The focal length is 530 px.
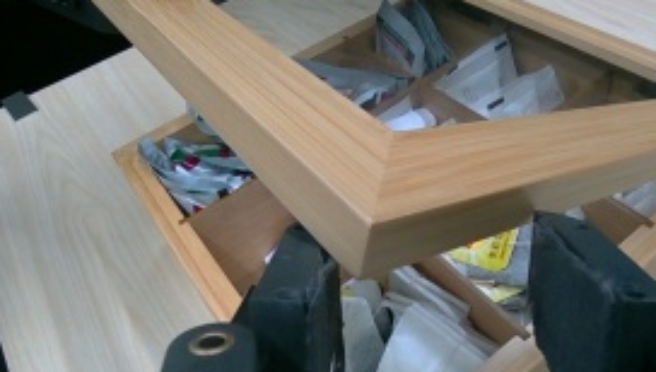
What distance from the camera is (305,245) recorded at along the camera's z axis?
0.085 meters

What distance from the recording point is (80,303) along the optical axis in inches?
12.85

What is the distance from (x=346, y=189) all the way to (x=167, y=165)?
21.7 cm

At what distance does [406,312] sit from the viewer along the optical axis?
0.197 metres

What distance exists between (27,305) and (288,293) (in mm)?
324

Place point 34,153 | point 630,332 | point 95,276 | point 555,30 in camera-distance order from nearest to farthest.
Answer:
point 630,332 < point 555,30 < point 95,276 < point 34,153

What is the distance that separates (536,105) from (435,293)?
0.441 ft

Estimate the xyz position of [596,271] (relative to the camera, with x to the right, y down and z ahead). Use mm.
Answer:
(38, 12, 70)

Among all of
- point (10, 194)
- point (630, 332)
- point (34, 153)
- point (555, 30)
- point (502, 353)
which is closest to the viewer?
point (630, 332)

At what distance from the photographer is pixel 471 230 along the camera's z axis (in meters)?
0.086

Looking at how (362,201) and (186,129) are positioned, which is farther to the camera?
(186,129)

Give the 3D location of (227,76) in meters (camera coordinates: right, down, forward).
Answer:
(-0.019, -0.022, 0.109)

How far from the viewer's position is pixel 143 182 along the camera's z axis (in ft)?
0.895

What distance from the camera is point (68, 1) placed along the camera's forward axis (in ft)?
0.782

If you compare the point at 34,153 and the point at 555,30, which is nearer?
the point at 555,30

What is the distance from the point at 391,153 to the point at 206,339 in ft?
0.142

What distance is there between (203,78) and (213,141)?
192 millimetres

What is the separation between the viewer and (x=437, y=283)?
20.2 cm

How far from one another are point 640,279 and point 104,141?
438 millimetres

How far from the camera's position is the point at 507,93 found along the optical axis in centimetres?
27.5

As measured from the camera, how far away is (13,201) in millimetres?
413

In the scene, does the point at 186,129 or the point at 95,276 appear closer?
the point at 186,129

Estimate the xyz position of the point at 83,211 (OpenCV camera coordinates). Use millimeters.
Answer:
(-169, 18, 387)
